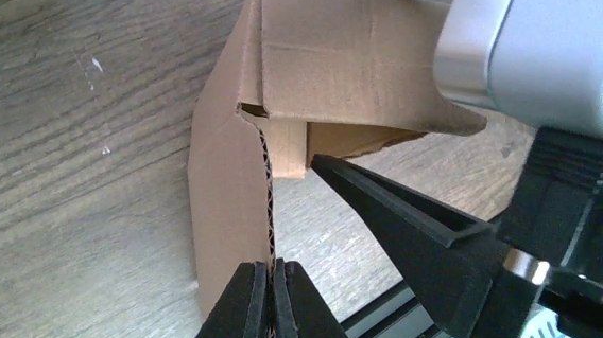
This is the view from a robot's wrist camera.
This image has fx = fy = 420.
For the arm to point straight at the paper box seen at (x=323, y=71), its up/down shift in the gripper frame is 3.3 cm up.
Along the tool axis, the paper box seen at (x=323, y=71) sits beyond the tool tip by 6.0 cm.
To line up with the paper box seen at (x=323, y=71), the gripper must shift right.
